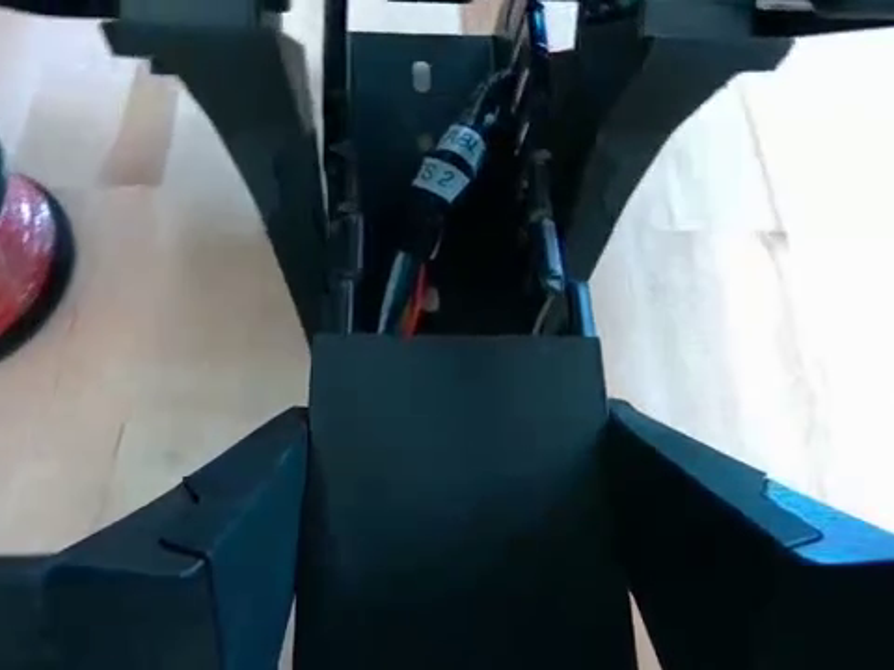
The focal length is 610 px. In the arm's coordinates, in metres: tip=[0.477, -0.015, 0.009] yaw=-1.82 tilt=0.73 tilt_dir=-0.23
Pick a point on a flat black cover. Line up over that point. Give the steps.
Flat black cover: pixel (455, 540)
Where the gripper would land: (474, 439)
Offset right in the image ≈ -0.004 m
Offset up in the image ≈ -0.017 m
Image right, in the arm's axes = (cos(yaw), sin(yaw)) = (cos(-1.82), sin(-1.82)) = (-0.247, -0.969)
Image up, in the arm's axes = (-sin(yaw), cos(yaw)) = (0.969, -0.247)
Move = offset right × image right + offset up × image up = -0.004 × (-0.247, -0.969) + (-0.017) × (0.969, -0.247) = (-0.015, 0.008) m
New position = tip + move = (0.477, -0.015) + (-0.015, 0.008) = (0.462, -0.007) m
Distance to move = √((-0.015)² + 0.008²) = 0.017 m
Already lined up (within 0.02 m)? 0.017 < 0.02, so yes
